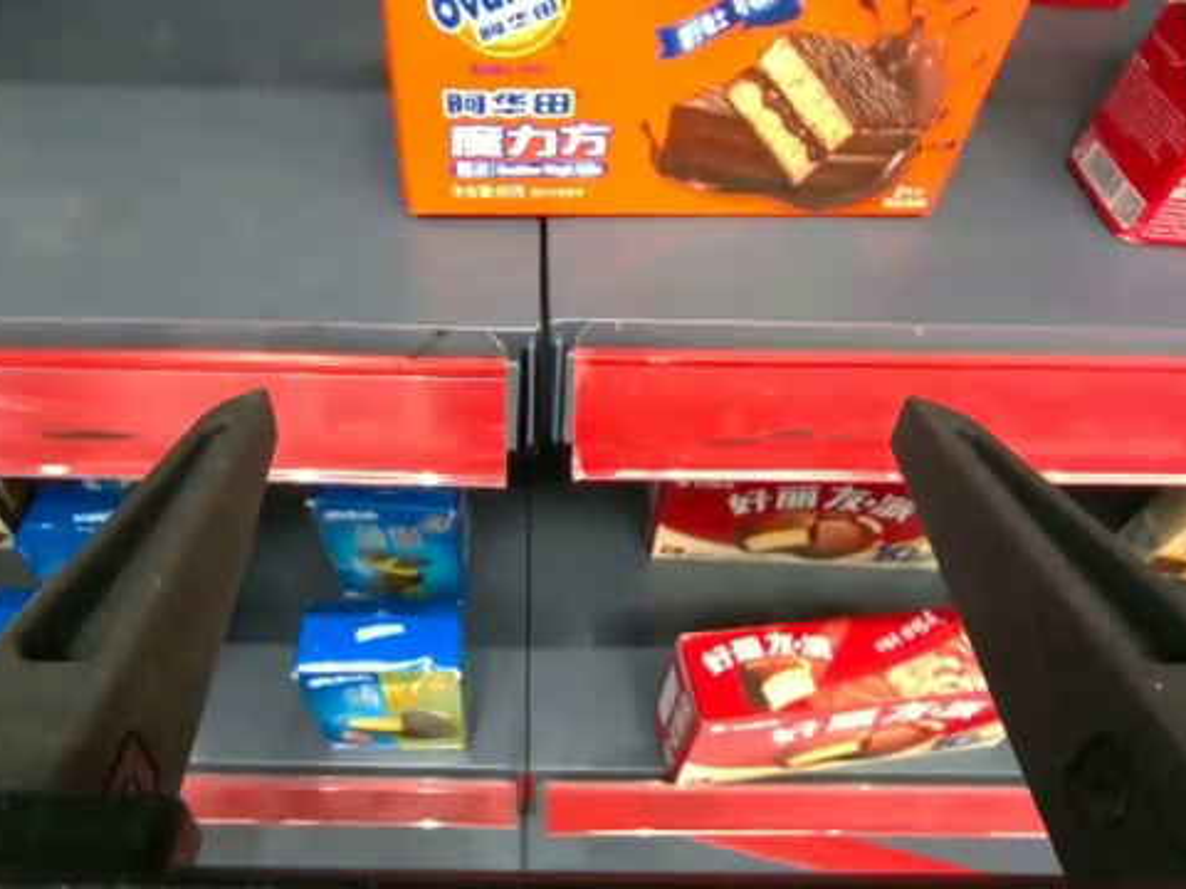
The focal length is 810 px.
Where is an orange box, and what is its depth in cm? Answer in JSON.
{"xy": [626, 107], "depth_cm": 24.3}
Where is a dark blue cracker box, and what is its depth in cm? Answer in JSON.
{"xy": [379, 658], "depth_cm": 48.1}
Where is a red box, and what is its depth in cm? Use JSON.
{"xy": [851, 690], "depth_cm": 49.0}
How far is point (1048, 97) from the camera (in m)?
0.329
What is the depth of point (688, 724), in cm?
50.7
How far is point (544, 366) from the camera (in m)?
0.245
